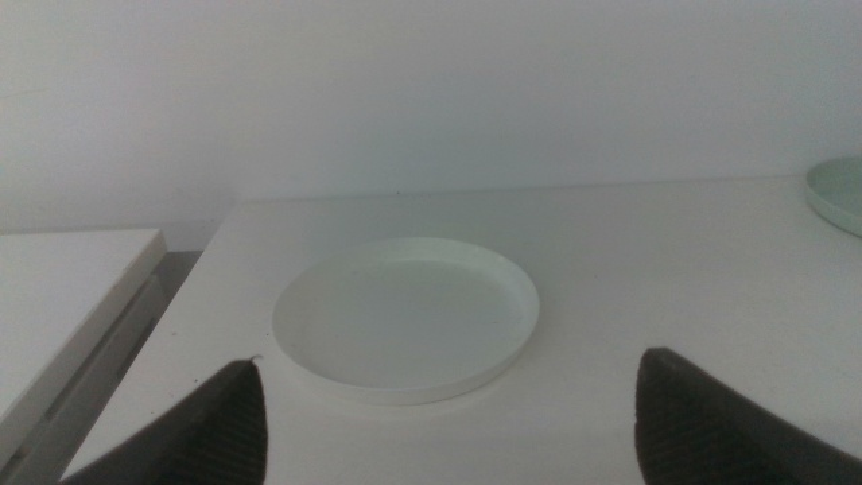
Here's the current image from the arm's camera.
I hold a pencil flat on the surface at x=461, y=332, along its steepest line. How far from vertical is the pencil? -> 89°.
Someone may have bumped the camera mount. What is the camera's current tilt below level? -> 28°.
